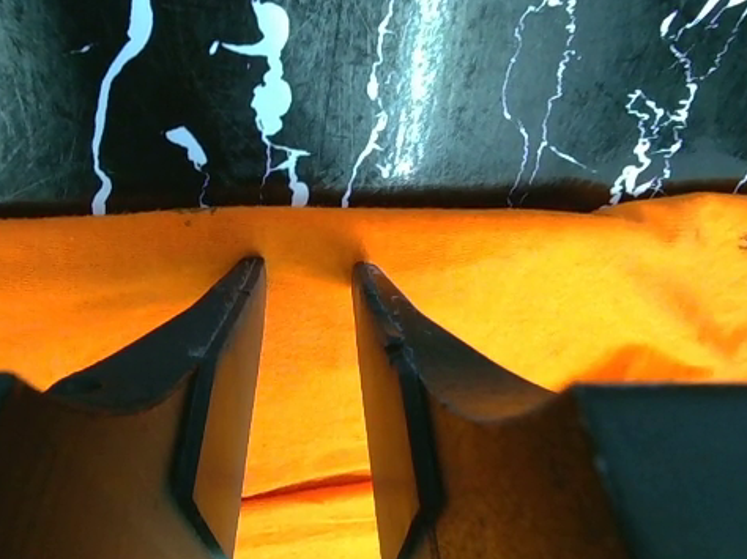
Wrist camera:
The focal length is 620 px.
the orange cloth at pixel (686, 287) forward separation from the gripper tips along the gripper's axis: 2.7 centimetres.
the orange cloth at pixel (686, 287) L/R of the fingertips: Right.
